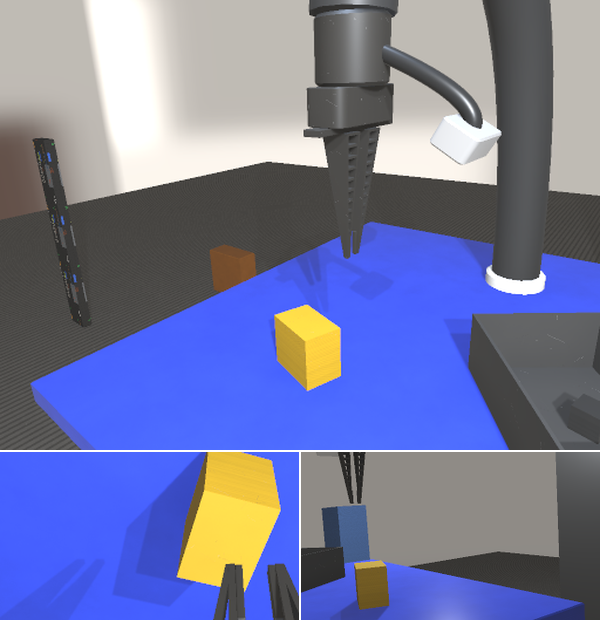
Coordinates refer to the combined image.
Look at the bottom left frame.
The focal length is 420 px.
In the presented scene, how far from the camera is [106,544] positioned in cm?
36.7

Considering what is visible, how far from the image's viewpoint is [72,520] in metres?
0.357

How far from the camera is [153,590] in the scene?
393 millimetres

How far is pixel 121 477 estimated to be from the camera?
0.325 meters

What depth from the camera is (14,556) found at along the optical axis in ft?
1.282
